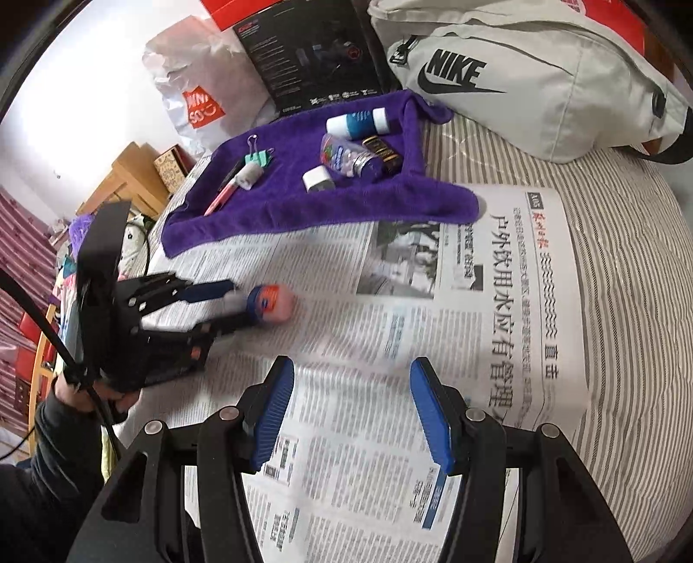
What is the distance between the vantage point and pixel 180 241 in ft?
1.029

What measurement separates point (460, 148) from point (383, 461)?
315 millimetres

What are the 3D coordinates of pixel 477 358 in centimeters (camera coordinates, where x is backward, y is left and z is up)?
(-15.6, -8.1, -4.1)

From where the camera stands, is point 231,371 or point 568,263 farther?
point 231,371

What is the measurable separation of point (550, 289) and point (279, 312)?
0.693ft

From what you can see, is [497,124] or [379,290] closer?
[379,290]

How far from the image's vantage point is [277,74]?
0.343 metres

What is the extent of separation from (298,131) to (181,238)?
0.779 feet

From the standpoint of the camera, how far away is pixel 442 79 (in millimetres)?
240

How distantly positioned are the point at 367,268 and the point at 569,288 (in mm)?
166

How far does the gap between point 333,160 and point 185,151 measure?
2.523 feet

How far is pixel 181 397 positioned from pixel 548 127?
0.456 meters

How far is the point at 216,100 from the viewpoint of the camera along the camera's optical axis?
331 mm

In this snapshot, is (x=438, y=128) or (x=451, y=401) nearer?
(x=451, y=401)

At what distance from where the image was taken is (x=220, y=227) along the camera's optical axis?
11.10 inches

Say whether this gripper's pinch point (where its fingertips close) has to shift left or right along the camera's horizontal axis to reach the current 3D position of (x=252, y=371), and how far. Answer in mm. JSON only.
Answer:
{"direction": "left", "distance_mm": 82}

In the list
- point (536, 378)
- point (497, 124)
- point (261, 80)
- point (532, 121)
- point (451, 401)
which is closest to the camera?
point (451, 401)

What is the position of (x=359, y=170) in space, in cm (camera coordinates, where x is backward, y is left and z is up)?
(-23.8, -0.7, 12.1)

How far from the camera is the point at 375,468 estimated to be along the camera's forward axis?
0.476 feet

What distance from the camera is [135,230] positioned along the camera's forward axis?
0.885 m

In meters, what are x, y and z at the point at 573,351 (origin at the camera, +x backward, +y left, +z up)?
(-0.132, -0.151, -0.039)

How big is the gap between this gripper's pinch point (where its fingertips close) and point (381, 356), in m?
0.052

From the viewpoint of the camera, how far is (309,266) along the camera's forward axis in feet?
0.781

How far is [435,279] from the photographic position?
0.194 metres

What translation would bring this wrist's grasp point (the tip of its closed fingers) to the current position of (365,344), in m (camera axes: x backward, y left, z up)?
(-0.057, -0.008, 0.001)

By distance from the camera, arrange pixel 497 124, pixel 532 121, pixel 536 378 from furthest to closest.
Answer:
pixel 497 124, pixel 532 121, pixel 536 378

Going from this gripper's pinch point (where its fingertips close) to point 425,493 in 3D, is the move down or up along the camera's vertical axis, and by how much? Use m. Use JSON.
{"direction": "down", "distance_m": 0.089}
